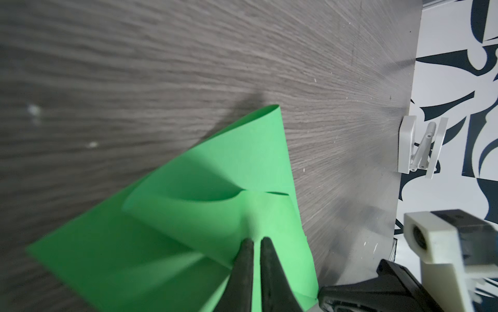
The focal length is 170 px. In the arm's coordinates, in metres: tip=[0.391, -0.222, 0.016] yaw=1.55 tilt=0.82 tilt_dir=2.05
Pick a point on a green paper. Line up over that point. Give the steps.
Green paper: at (146, 254)
Going straight down, the gripper lands at: (246, 245)
Error right in the image ≈ -0.048 m
Error up in the image ≈ 0.020 m (measured in the arm's xy plane; from this camera angle, the point appears below the landing spot)
Image right, in the arm's axes = (cos(yaw), sin(yaw)) = (cos(1.55), sin(1.55)) = (0.021, 1.000)
Image up, in the arm's axes = (-sin(yaw), cos(yaw)) = (-1.000, 0.021)
Move = error right × image right + error up × image up = -0.048 × (0.021, 1.000) + 0.020 × (-1.000, 0.021) = (-0.021, -0.048) m
New position = tip + move = (0.391, -0.222) + (-0.021, -0.048) = (0.370, -0.270) m
Distance to move = √((-0.021)² + (-0.048)²) = 0.052 m
Lined up to begin with (within 0.02 m)? 0.052 ≥ 0.02, so no
